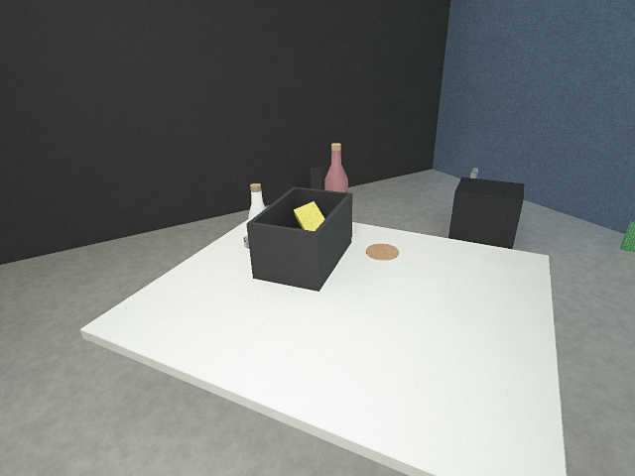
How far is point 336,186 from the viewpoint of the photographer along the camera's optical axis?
1.25 metres

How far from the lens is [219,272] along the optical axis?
1134 mm

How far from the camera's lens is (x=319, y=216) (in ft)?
3.69

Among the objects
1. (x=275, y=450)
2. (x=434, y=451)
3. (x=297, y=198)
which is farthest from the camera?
(x=275, y=450)

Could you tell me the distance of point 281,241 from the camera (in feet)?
3.30

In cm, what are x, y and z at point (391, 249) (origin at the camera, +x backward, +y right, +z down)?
(-122.1, 23.1, 3.6)

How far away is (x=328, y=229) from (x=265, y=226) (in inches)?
6.58

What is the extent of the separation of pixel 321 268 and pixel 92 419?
150.5cm

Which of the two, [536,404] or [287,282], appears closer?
[536,404]

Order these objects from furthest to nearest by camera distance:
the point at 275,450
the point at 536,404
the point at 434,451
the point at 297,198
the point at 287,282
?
the point at 275,450 > the point at 297,198 > the point at 287,282 > the point at 536,404 > the point at 434,451

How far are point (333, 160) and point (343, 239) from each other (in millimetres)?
257

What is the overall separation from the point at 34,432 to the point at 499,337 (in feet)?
6.55

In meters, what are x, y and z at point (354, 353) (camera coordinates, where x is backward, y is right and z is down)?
(-0.826, 0.079, 0.244)

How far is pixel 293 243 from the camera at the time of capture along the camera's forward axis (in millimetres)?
995

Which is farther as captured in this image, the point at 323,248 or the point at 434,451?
the point at 323,248

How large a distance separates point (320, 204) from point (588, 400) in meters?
1.63

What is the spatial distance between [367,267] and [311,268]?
20.7cm

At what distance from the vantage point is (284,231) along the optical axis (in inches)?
38.94

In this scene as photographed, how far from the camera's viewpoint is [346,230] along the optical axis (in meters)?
1.20

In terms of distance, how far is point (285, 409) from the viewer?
706 millimetres

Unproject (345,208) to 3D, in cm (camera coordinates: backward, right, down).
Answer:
(-115.7, 8.4, -8.7)

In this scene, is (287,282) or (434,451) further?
(287,282)

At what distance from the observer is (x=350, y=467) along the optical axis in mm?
1567
